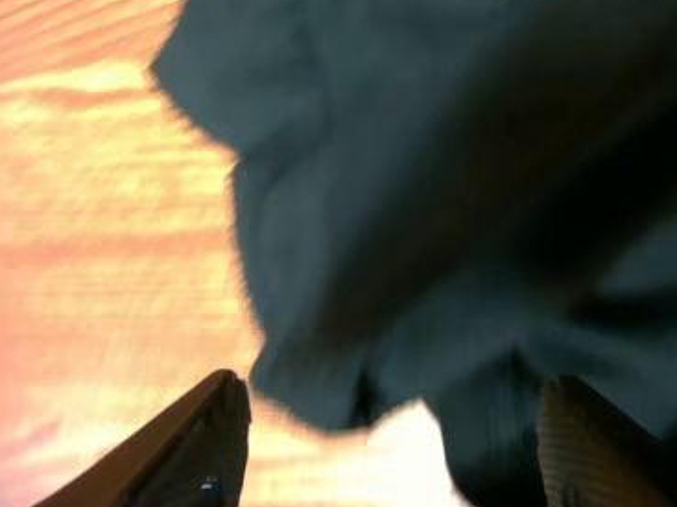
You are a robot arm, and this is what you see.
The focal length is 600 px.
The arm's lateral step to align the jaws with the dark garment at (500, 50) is 3.4 centimetres right.
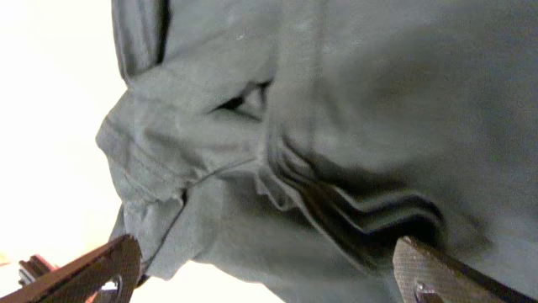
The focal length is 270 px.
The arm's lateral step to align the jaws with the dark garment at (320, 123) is 3.1 centimetres right.
